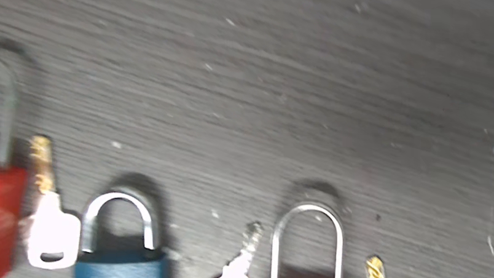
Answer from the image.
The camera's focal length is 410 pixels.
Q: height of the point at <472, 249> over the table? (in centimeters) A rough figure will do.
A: 0
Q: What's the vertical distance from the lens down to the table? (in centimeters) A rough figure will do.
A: 18
